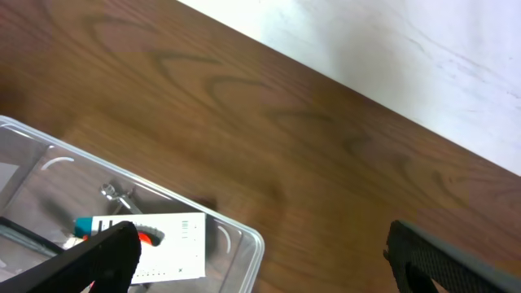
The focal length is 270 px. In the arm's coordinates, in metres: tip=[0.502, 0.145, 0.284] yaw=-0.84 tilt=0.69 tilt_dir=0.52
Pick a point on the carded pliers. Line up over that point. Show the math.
Carded pliers: at (163, 239)
Where the gripper would land: (223, 219)
Error right in the image: about -0.074 m
Error up in the image: about -0.022 m
Image right, in the arm's axes = (cos(yaw), sin(yaw)) = (cos(-0.84), sin(-0.84)) = (0.667, -0.745)
Image up, in the arm's axes = (-sin(yaw), cos(yaw)) = (0.745, 0.667)
Move = error right * image right + error up * image up = -0.074 * (0.667, -0.745) + (-0.022) * (0.745, 0.667) = (-0.066, 0.040) m
New position = tip + move = (0.502, 0.145) + (-0.066, 0.040) = (0.436, 0.185) m
Length of the move = sqrt((-0.066)^2 + 0.040^2) = 0.077 m
Lined up before the move (within 0.02 m)? 0.077 >= 0.02, so no
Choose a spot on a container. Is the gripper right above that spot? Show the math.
Container: at (243, 232)
Where the gripper would land: (223, 219)
Error right in the image: about 0.029 m
Error up in the image: about -0.018 m
Image right, in the arm's axes = (cos(yaw), sin(yaw)) = (cos(-0.84), sin(-0.84)) = (0.667, -0.745)
Image up, in the arm's axes = (-sin(yaw), cos(yaw)) = (0.745, 0.667)
Move = error right * image right + error up * image up = 0.029 * (0.667, -0.745) + (-0.018) * (0.745, 0.667) = (0.006, -0.034) m
New position = tip + move = (0.502, 0.145) + (0.006, -0.034) = (0.508, 0.111) m
Length of the move = sqrt(0.006^2 + (-0.034)^2) = 0.035 m
Lined up (within 0.02 m)? 0.035 >= 0.02, so no
